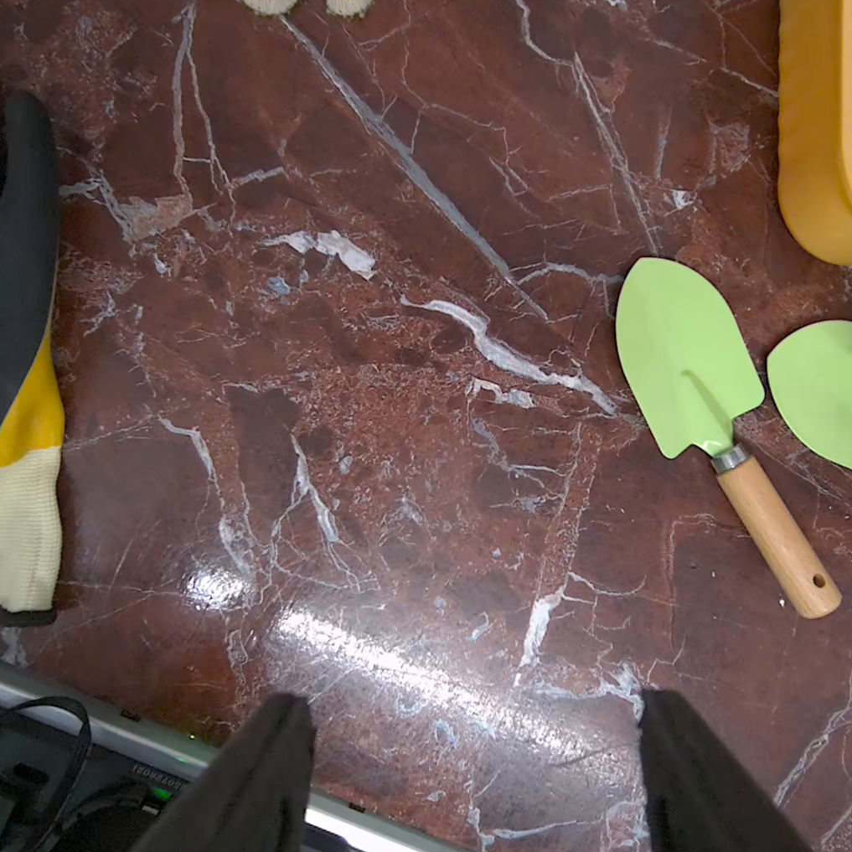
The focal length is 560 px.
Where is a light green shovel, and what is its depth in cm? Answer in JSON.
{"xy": [679, 344], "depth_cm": 30.7}
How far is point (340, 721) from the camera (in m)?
0.29
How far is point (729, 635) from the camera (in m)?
0.31
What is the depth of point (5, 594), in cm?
25.3
